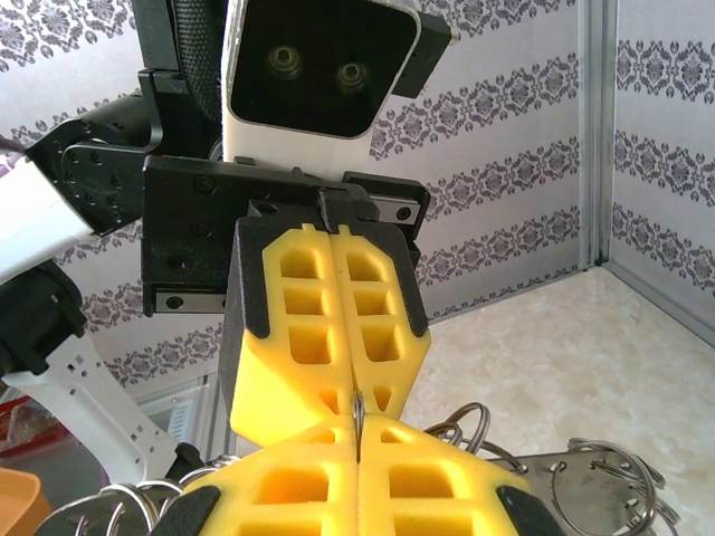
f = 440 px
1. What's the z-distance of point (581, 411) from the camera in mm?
579 millimetres
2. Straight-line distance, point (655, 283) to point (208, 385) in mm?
815 millimetres
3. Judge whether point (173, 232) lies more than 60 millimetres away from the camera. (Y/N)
Y
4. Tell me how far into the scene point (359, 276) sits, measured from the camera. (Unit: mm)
131 millimetres
